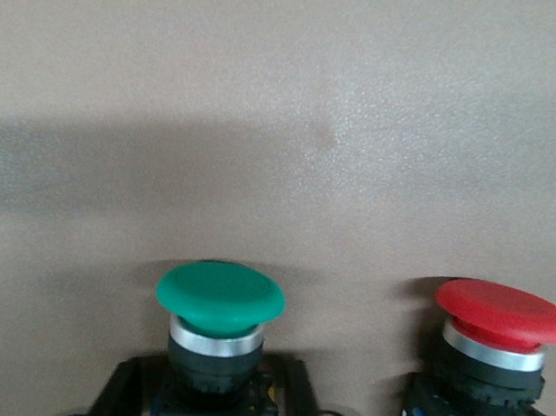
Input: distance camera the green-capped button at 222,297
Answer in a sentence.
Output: The z-distance from the camera to the green-capped button at 222,297 is 12.5 cm.
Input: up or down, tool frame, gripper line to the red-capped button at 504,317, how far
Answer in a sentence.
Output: In the eye-in-hand camera, the up/down gap between the gripper's aim and the red-capped button at 504,317 is 3.7 cm up.
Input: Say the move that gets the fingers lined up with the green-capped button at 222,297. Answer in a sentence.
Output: The gripper is lined up with the green-capped button at 222,297 once it moves 0.6 cm to the right and 4.3 cm up.
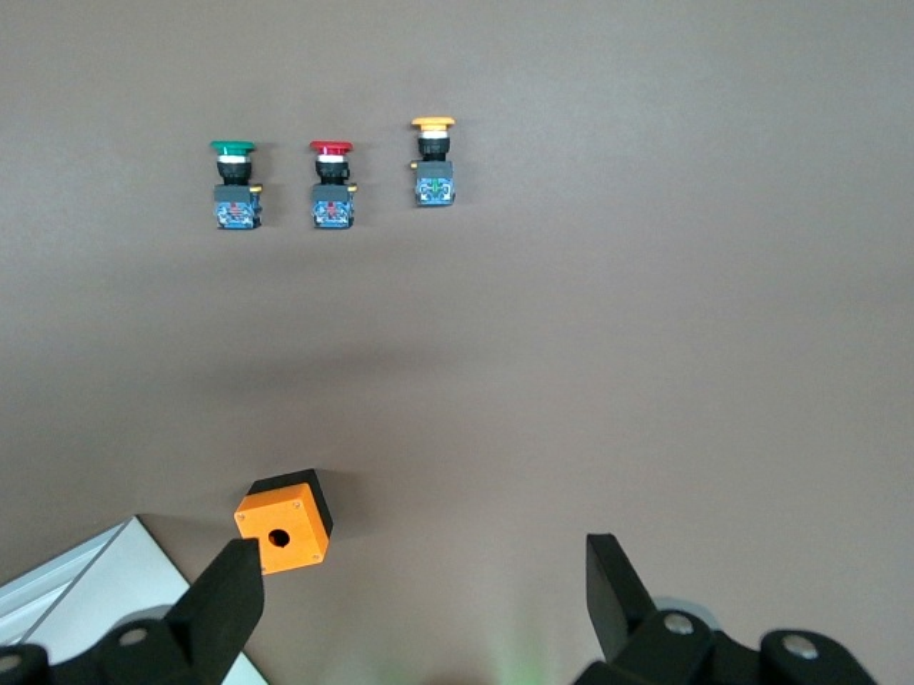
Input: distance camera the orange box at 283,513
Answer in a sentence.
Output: The z-distance from the camera to the orange box at 283,513 is 55.4 cm.
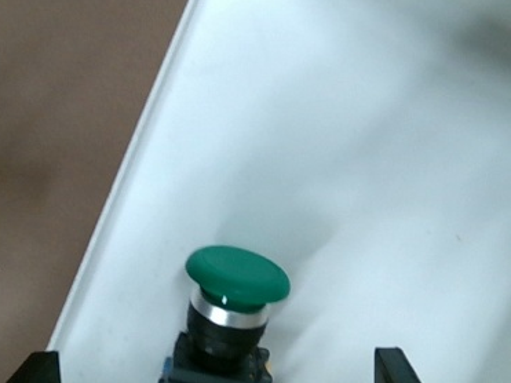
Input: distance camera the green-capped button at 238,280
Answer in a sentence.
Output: The z-distance from the camera to the green-capped button at 238,280 is 19.9 cm.
